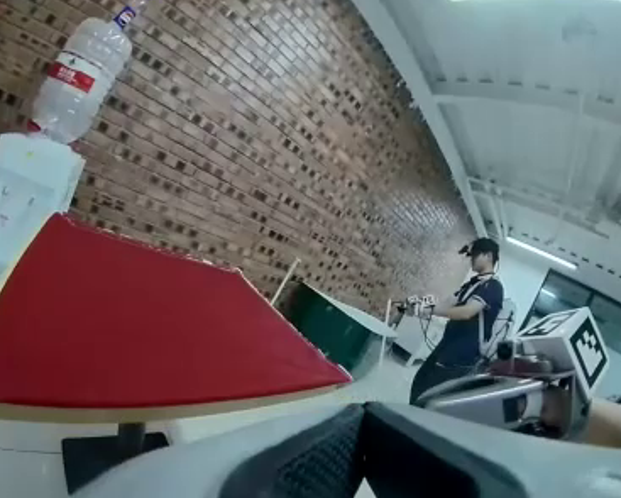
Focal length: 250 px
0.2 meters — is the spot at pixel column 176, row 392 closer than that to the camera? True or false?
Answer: false
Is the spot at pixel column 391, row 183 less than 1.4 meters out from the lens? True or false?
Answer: false
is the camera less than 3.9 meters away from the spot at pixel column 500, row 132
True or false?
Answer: true
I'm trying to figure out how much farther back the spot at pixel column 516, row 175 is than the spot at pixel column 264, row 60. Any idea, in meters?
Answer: 1.30 meters
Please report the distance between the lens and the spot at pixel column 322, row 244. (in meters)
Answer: 2.08 meters
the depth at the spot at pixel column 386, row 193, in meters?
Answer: 2.30 meters
